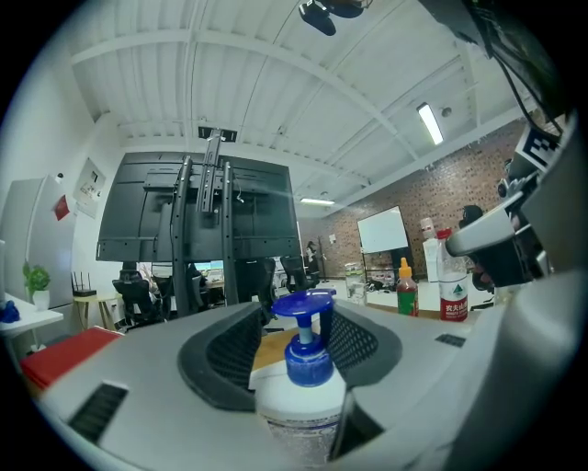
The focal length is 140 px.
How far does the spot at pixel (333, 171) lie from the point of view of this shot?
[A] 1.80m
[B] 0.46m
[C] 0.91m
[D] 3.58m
[D] 3.58m
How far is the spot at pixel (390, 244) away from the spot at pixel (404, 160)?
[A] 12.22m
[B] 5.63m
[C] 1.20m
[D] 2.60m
[D] 2.60m
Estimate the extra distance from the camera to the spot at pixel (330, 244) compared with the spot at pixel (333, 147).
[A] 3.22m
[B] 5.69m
[A] 3.22m
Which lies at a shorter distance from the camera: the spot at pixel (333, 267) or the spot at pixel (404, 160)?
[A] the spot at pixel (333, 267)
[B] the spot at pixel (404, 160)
[B] the spot at pixel (404, 160)
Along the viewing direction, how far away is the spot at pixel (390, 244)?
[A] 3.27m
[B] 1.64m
[A] 3.27m
